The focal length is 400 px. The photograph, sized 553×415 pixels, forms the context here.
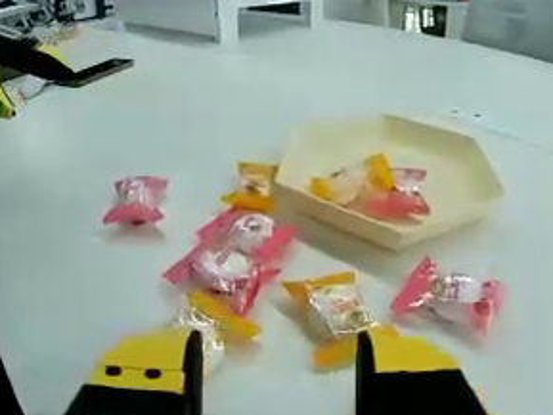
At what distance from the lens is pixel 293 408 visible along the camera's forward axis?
0.647ft

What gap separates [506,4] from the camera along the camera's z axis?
46.86 inches

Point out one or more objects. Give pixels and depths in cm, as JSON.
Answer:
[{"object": "bowl", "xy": [460, 186], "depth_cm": 36.2}, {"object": "yellow-wrapped marshmallow", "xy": [330, 306], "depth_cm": 23.4}]

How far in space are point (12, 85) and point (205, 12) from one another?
0.520m

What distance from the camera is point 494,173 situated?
1.064 feet

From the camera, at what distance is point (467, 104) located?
1.862ft

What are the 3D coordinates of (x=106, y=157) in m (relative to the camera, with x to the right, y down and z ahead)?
(-0.196, -0.052, 0.436)

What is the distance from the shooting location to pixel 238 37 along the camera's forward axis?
983 millimetres

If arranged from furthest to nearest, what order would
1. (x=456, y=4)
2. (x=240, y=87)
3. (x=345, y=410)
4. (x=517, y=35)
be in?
(x=456, y=4)
(x=517, y=35)
(x=240, y=87)
(x=345, y=410)

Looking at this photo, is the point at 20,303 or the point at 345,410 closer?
the point at 345,410

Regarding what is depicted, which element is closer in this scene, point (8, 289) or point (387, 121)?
point (8, 289)

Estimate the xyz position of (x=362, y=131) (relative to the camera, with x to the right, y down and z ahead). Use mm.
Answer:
(97, -84, 439)

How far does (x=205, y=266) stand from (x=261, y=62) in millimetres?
614

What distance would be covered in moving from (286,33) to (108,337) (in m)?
1.022

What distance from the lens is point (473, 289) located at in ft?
0.760

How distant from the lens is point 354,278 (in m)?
0.265

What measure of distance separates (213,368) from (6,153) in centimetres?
42.5

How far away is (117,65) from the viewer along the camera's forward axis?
0.762 metres
